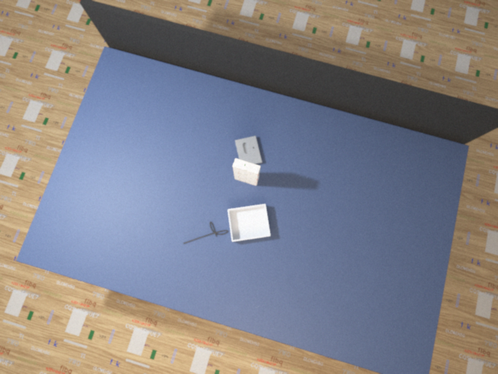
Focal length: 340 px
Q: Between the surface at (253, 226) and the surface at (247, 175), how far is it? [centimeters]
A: 18.9
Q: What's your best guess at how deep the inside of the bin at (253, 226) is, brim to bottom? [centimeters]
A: 3.2
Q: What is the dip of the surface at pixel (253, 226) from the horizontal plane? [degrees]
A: 0
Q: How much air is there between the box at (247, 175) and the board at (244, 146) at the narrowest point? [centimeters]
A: 1.9
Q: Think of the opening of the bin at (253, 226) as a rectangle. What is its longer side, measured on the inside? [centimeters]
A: 12.1
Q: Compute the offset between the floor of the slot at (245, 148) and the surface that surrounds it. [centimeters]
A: 1.0
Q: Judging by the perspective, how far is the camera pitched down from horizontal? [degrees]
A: 79
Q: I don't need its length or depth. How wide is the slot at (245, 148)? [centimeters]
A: 1.8
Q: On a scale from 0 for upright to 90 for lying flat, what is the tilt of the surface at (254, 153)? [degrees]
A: 90
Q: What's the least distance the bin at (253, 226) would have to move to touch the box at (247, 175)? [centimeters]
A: 7.2
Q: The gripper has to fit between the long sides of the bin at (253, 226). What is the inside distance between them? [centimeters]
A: 10.1
